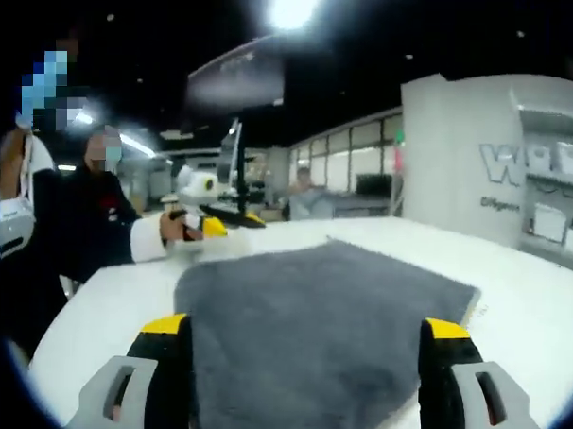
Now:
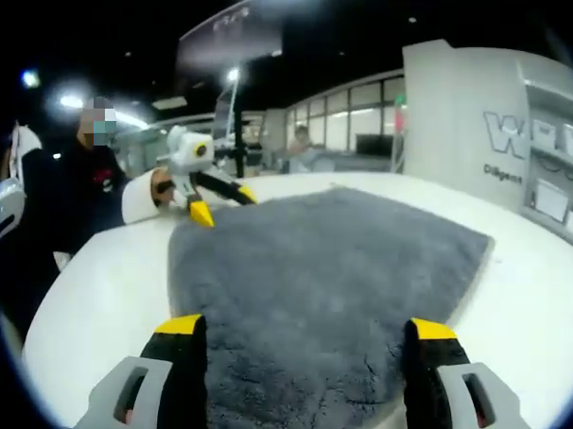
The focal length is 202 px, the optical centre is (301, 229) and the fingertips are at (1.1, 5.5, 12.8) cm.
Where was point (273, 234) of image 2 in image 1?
[268, 291]
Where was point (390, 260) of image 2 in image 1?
[376, 321]
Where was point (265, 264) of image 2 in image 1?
[259, 321]
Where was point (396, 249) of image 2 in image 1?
[382, 311]
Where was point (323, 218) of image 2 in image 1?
[316, 276]
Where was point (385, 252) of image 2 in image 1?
[371, 314]
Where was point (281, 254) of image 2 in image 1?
[274, 313]
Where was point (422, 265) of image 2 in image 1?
[406, 325]
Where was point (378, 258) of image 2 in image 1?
[365, 319]
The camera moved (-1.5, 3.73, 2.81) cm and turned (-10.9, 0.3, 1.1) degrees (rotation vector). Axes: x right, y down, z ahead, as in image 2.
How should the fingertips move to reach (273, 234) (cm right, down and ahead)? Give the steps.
Match in image 1: (268, 291)
Lens distortion: too large to triangulate
Estimated depth ≈ 21.7 cm
Right of the camera = (x - centre x) * depth / focal length = (273 - 301) * 21.7 / 202 = -3.0 cm
Down from the camera = (y - centre y) * depth / focal length = (234 - 229) * 21.7 / 202 = 0.5 cm
Offset = (right, down, depth) - fingertips = (-3.0, 0.5, 21.7) - (1.1, 5.5, 12.8) = (-4.1, -5.0, 8.9) cm
Would the fingertips close on that exact spot? no
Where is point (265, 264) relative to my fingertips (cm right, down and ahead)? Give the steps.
Match in image 1: (259, 321)
Lens distortion: too large to triangulate
Estimated depth ≈ 15.5 cm
Right of the camera = (x - centre x) * depth / focal length = (265 - 301) * 15.5 / 202 = -2.8 cm
Down from the camera = (y - centre y) * depth / focal length = (264 - 229) * 15.5 / 202 = 2.7 cm
Offset = (right, down, depth) - fingertips = (-2.8, 2.7, 15.5) - (1.1, 5.5, 12.8) = (-3.9, -2.8, 2.7) cm
Would the fingertips close on that exact spot? no
